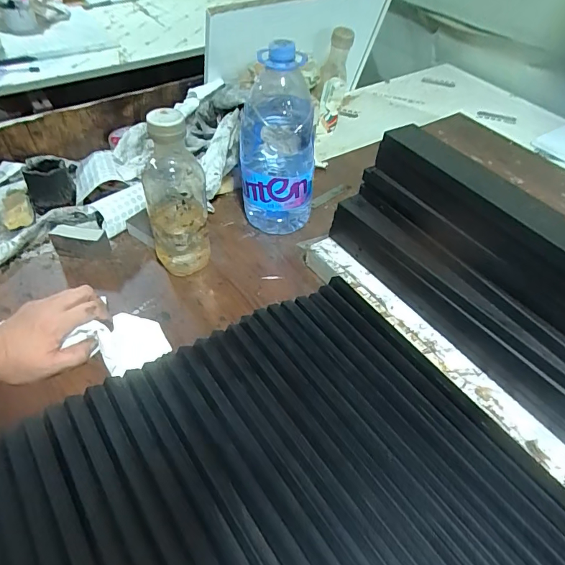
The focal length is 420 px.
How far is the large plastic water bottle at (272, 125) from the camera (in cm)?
56.4
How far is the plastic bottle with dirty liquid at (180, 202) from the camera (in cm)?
51.6
